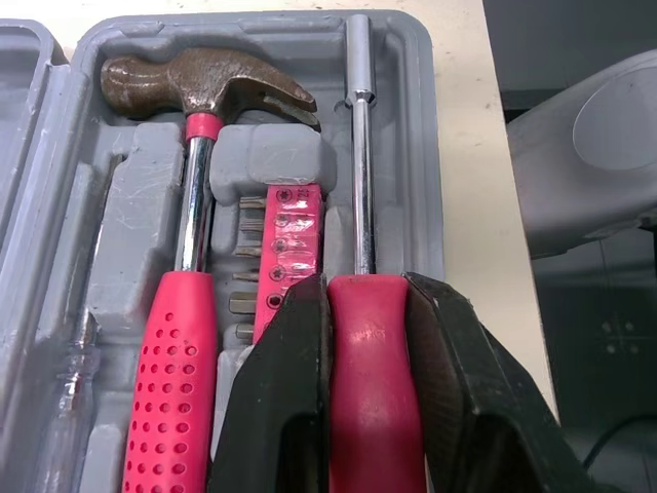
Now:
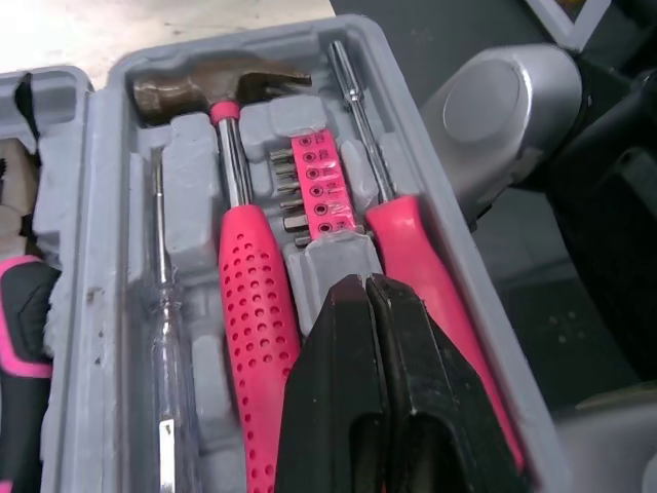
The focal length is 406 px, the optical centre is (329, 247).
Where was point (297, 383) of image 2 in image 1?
on the gripper
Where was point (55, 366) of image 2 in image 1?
out of view
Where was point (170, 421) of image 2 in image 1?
out of view
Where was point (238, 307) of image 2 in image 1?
[143, 411]
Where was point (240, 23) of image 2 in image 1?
out of view
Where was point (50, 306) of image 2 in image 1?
out of view
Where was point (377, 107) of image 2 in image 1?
[396, 156]
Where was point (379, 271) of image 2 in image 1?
hidden
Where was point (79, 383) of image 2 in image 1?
out of view
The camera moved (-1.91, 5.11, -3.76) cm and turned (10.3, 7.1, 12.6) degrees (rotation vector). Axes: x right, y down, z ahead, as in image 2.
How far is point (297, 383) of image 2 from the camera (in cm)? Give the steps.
Same point in image 1: it moves with the camera, so can't triangulate
Estimated depth ≈ 6.2 cm
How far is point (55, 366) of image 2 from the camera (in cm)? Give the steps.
Same point in image 1: out of view, so can't triangulate
Estimated depth ≈ 11.6 cm
